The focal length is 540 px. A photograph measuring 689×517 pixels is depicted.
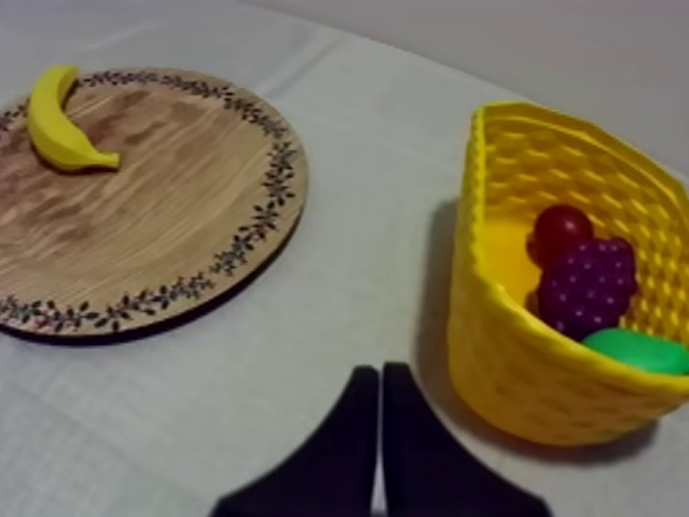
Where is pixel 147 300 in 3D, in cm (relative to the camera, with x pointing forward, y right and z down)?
(30.1, -11.7, 2.4)

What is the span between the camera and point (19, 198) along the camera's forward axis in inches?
13.72

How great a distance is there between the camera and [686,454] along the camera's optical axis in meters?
0.294

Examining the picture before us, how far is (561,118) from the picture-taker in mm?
355

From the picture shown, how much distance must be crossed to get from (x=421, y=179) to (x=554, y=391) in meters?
0.246

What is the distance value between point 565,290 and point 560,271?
17 millimetres

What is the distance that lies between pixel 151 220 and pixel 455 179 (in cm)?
25.2

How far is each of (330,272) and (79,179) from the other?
0.684ft

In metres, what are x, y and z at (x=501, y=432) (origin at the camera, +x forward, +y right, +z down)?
(0.292, 0.090, 0.102)

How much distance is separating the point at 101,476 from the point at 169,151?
0.259m

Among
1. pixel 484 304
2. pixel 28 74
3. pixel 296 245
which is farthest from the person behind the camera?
pixel 28 74

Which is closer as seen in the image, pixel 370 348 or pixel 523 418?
pixel 523 418

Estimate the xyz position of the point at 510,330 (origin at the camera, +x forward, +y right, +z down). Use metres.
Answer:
(0.227, 0.073, 0.032)

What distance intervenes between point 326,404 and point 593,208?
26.3 cm

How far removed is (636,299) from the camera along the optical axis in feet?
1.160

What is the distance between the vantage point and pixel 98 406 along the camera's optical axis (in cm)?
26.1

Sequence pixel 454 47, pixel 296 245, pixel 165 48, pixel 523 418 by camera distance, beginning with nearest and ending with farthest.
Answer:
pixel 523 418 → pixel 296 245 → pixel 165 48 → pixel 454 47

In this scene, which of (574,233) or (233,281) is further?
(574,233)

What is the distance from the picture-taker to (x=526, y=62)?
57.5cm

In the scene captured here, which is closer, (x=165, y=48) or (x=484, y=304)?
(x=484, y=304)

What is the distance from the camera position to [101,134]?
0.413m

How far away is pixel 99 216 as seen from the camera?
0.349 m

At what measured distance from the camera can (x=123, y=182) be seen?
376mm
